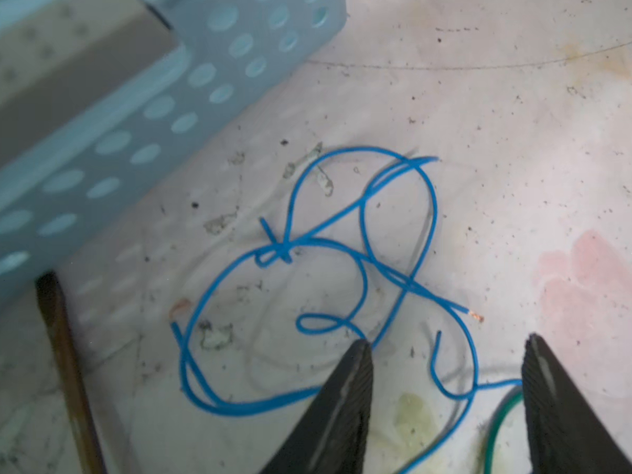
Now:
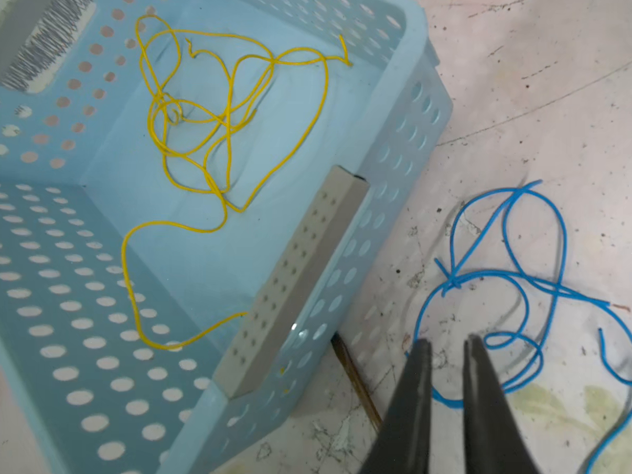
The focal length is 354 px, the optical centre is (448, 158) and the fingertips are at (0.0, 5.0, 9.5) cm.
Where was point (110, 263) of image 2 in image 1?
out of view
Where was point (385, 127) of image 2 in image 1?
out of view
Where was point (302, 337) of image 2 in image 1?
out of view
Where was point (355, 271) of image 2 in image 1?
[116, 183]
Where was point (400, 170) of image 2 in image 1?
[243, 62]
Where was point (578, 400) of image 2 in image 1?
[389, 408]
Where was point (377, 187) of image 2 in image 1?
[196, 64]
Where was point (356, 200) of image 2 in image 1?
[140, 53]
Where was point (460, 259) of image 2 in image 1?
[298, 221]
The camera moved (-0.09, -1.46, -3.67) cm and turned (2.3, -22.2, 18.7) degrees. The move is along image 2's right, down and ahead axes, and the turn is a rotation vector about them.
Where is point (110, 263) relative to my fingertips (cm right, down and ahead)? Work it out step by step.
In image 1: out of view, so can't triangulate
Depth ≈ 23.2 cm
Right of the camera ≈ -22.2 cm
Down from the camera ≈ 6.5 cm
From the fingertips = (right, down, depth) − fingertips = (-22.2, 6.5, 23.2) − (0.0, 5.0, 9.5) = (-22.2, 1.5, 13.7) cm
Would the fingertips close on that exact spot? no
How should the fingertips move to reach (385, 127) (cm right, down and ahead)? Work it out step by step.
In image 1: out of view, so can't triangulate
Depth ≈ 12.7 cm
Right of the camera = (x − centre x) × depth ÷ focal length = (385 − 448) × 12.7 ÷ 354 = -2.3 cm
Down from the camera = (y − centre y) × depth ÷ focal length = (127 − 158) × 12.7 ÷ 354 = -1.1 cm
From the fingertips = (right, down, depth) − fingertips = (-2.3, -1.1, 12.7) − (0.0, 5.0, 9.5) = (-2.3, -6.1, 3.2) cm
Would the fingertips close on that exact spot? no
